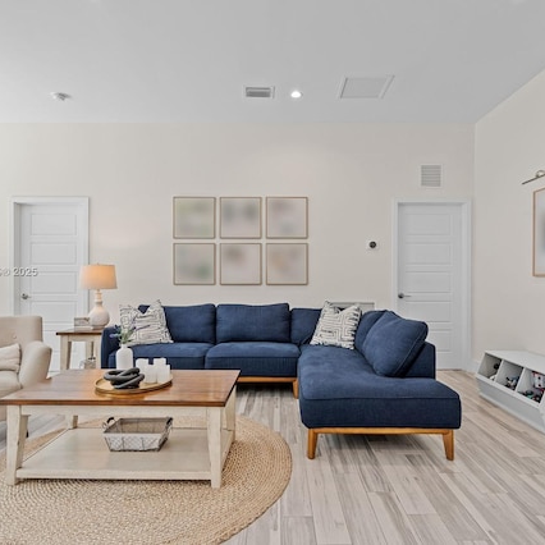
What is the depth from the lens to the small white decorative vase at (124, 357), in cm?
259.2
